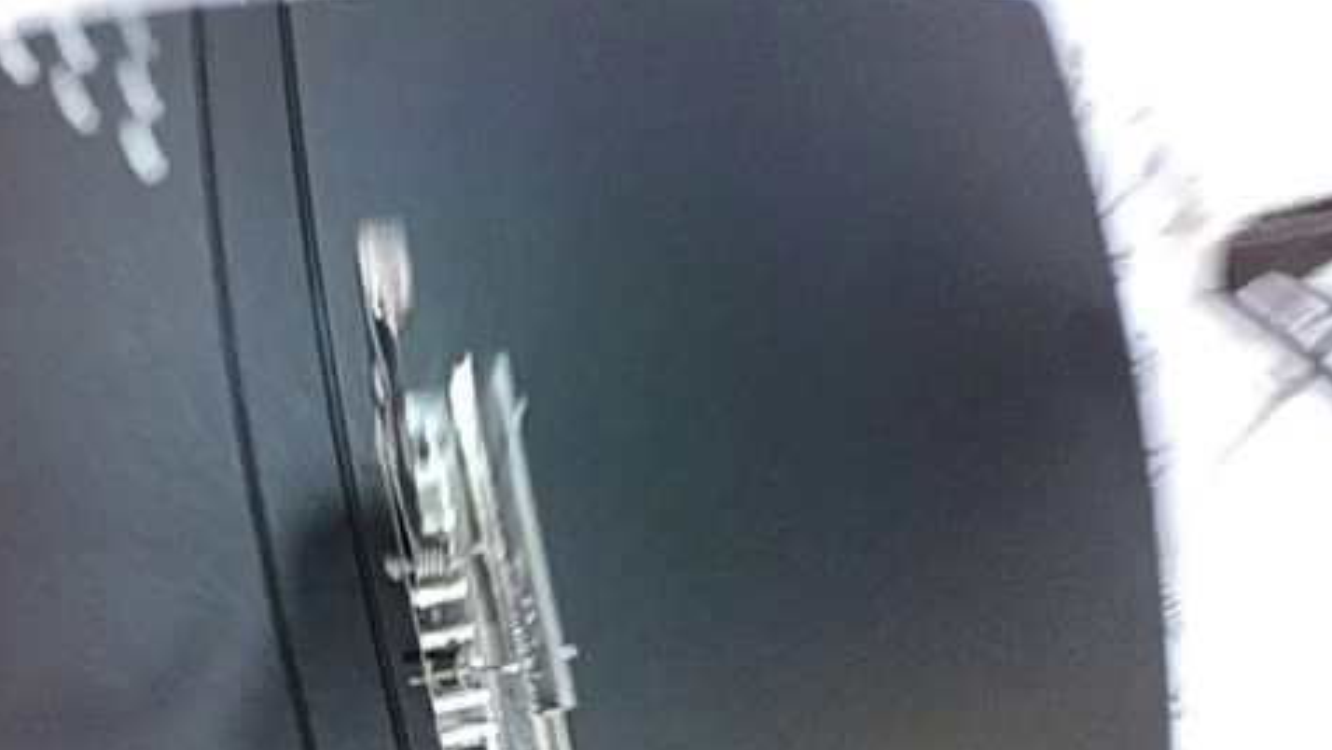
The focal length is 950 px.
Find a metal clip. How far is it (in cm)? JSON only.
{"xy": [496, 675], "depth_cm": 20.1}
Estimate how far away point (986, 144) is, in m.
0.25
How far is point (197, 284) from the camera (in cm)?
19.1
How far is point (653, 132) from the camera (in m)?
0.22
